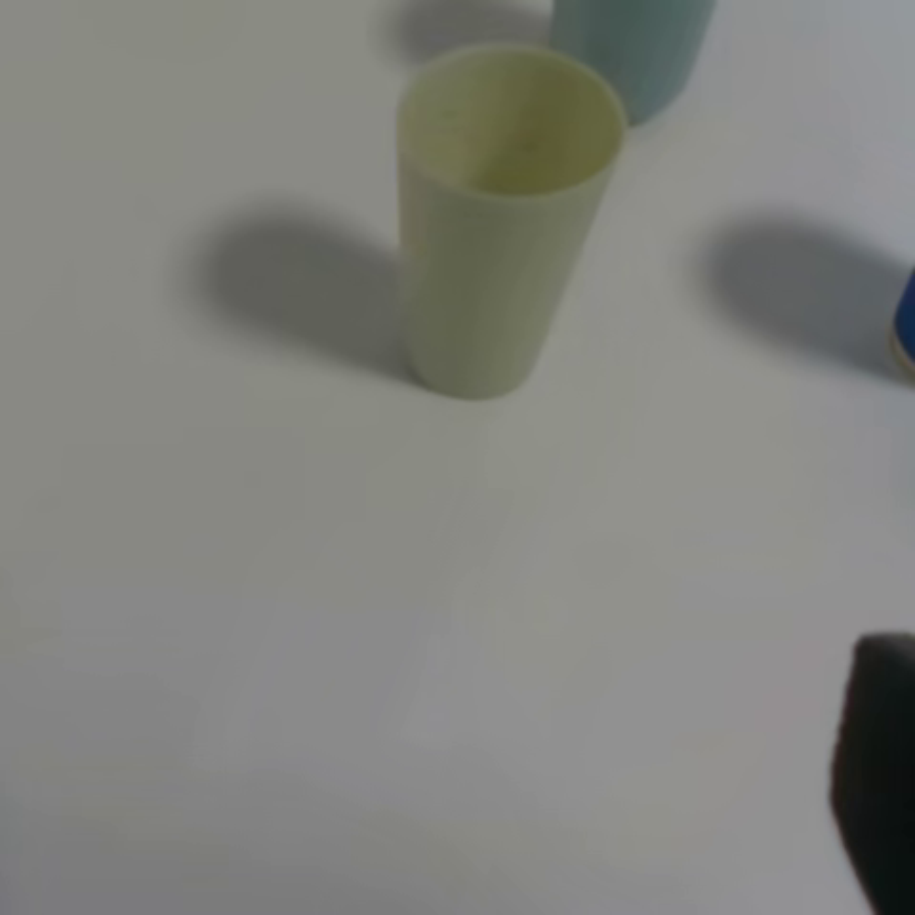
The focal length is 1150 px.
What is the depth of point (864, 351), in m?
0.39
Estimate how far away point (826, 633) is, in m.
0.32
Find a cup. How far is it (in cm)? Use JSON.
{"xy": [509, 132], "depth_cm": 32.9}
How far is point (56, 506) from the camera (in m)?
0.34
